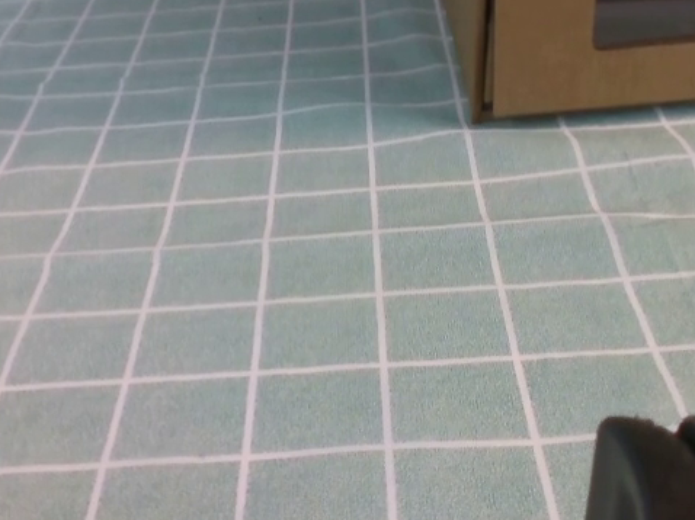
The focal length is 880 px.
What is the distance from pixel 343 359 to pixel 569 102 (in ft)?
0.596

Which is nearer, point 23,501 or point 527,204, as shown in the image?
point 23,501

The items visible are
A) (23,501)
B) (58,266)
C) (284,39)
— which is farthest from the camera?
(284,39)

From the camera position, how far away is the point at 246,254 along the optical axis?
0.362 m

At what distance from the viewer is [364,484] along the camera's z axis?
267 millimetres

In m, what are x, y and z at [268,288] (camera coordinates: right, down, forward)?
(-0.031, 0.011, 0.344)

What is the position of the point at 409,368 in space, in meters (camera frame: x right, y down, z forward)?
(0.021, 0.038, 0.305)

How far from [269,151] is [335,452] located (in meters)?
0.189

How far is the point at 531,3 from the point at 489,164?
0.070 meters

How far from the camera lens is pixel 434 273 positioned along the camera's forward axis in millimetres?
344

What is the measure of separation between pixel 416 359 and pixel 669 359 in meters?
0.084

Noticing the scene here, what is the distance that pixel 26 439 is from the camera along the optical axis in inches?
11.44

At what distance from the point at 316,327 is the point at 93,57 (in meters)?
0.281

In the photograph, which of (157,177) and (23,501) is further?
(157,177)

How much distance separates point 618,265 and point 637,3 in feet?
0.417

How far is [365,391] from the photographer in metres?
0.298

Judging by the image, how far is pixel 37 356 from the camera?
0.322m

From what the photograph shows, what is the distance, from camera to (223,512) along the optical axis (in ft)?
0.862

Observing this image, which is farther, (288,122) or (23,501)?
(288,122)

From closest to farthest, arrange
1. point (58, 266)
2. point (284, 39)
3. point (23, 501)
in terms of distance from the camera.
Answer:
point (23, 501) < point (58, 266) < point (284, 39)

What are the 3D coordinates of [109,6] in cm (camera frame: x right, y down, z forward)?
(-15.5, -16.6, 58.2)

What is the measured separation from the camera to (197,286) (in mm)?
348

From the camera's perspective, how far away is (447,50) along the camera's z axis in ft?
1.610
